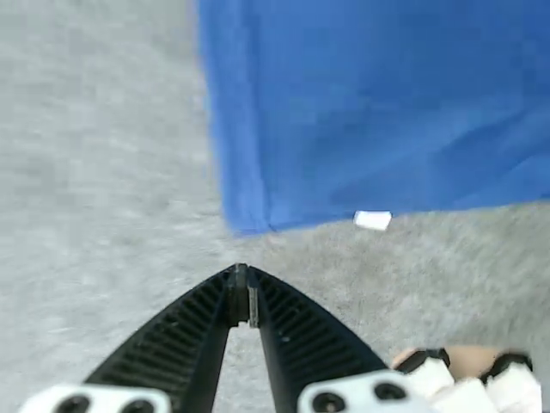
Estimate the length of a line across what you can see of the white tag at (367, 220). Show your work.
Actual size ≈ 1.8 cm
Edge pixels: (352, 220), (390, 220)
Apparent size = 390 − 352 = 38 px
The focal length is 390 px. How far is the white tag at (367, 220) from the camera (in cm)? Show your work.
Distance = focal length × actual size / apparent size = 390 × 1.8 / 38 = 18.5 cm
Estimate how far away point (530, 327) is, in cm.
22.6
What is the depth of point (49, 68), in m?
0.142
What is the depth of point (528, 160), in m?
0.173
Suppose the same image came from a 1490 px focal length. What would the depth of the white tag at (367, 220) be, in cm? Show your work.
Distance = focal length × actual size / apparent size = 1490 × 1.8 / 38 = 70.6 cm
